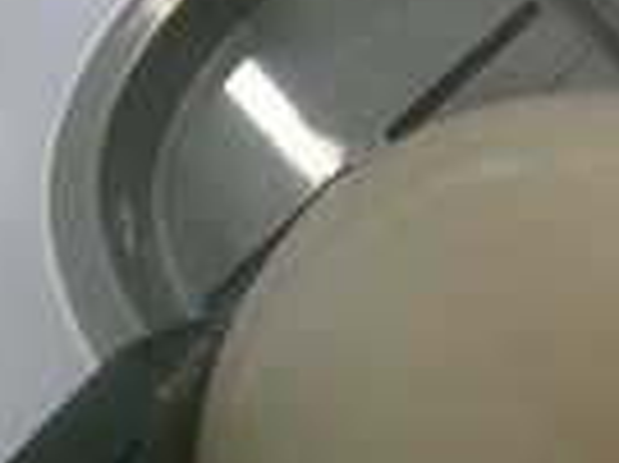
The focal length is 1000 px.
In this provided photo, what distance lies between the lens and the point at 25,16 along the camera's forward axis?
0.616 feet

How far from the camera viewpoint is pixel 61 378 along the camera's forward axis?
0.185 metres

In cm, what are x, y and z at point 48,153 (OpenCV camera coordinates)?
(-4.1, -1.2, 17.5)

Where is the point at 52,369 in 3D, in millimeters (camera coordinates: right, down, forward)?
(-44, 25, 186)

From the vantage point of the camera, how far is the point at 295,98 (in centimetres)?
16.1

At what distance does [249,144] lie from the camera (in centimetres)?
16.6

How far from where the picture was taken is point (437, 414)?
7.4cm

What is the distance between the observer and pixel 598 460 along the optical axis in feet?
0.231

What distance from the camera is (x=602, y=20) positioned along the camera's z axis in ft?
0.480

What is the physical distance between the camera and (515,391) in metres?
0.072

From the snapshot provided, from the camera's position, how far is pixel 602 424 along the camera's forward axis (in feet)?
0.231
